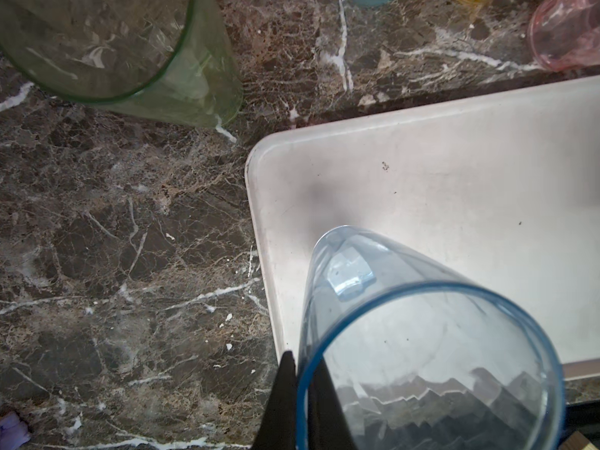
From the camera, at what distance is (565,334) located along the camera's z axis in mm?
264

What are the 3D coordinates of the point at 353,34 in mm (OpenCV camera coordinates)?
(47, -156, 220)

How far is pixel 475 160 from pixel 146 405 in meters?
0.410

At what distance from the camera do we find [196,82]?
126 millimetres

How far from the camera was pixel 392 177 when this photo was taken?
0.779ft

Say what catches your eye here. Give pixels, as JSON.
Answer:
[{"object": "tall grey-blue glass", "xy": [418, 344]}]

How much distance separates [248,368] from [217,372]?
33 mm

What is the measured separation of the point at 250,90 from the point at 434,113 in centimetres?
16.5

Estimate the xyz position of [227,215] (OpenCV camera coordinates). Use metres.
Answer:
(-0.070, -0.009, 0.248)

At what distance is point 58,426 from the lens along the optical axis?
29.0 cm

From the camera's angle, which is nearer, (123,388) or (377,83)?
(377,83)

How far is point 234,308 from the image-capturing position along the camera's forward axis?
0.869ft

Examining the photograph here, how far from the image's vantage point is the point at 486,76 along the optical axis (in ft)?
0.737

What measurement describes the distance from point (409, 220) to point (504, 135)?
109mm

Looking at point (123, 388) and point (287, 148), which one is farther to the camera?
point (123, 388)

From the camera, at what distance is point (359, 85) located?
0.227m

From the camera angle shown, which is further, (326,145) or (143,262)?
(143,262)

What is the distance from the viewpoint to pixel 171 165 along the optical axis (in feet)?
0.787
